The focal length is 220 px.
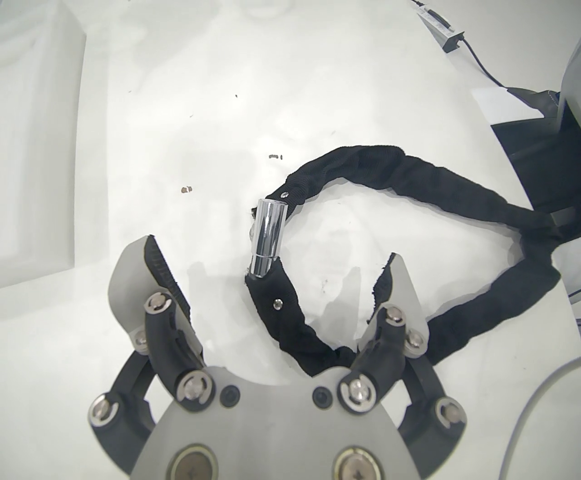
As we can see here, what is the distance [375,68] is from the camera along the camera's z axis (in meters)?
0.21

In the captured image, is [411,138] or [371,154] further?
[411,138]

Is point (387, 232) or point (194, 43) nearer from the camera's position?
point (387, 232)

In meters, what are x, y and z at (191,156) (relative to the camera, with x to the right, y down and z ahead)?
(-0.076, -0.077, 0.188)

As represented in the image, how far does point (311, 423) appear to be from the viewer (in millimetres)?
53

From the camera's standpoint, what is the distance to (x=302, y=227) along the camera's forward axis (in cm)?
17.2

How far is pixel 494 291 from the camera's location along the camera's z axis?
0.15m

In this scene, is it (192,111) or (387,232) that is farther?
(192,111)

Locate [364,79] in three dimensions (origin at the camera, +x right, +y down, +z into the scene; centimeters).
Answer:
(8.5, -16.2, 20.6)

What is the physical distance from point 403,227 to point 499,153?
12.7 centimetres

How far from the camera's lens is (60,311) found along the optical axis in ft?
0.52

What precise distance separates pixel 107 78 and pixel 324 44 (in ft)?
0.77

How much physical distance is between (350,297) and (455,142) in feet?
0.57

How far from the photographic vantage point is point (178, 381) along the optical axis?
0.203 ft

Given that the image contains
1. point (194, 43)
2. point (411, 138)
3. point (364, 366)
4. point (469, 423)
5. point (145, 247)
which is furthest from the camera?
point (194, 43)

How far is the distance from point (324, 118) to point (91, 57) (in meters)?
0.28

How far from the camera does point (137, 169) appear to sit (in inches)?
7.35

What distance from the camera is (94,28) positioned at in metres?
0.24

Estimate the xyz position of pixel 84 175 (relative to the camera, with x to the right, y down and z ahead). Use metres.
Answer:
(-0.176, -0.062, 0.188)

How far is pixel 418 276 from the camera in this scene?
0.526ft

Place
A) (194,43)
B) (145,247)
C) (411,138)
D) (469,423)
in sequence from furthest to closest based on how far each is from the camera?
(194,43)
(411,138)
(469,423)
(145,247)

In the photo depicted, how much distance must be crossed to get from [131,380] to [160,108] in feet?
0.75

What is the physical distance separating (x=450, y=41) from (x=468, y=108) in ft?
4.26
